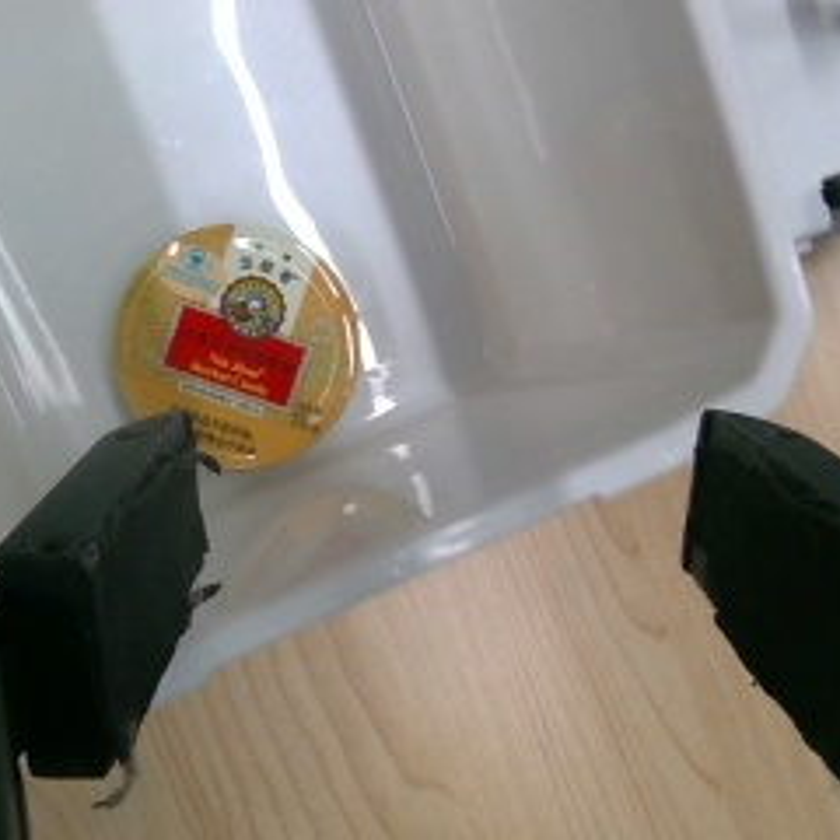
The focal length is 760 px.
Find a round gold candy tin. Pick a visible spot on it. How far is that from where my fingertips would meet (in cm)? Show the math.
Where the fingertips would meet: at (443, 463), depth ≈ 11.2 cm
Round gold candy tin: at (239, 320), depth ≈ 22.6 cm
Ahead = object depth - fingertip depth = 22.6 - 11.2 = 11.4 cm
Right of the fingertips ≈ -5.2 cm
Down from the fingertips ≈ -3.6 cm
Straight-line distance = sqrt(ahead^2 + right^2 + down^2) = sqrt(11.4^2 + (-5.2)^2 + (-3.6)^2) = 13.0 cm
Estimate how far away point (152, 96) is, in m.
0.23
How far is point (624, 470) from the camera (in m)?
0.15
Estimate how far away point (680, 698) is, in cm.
28.1
